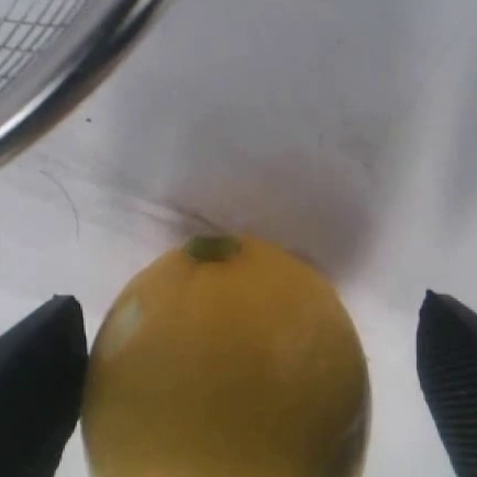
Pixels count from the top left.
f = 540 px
The lateral move that lines the hand up with the lemon is 0.5 cm left.
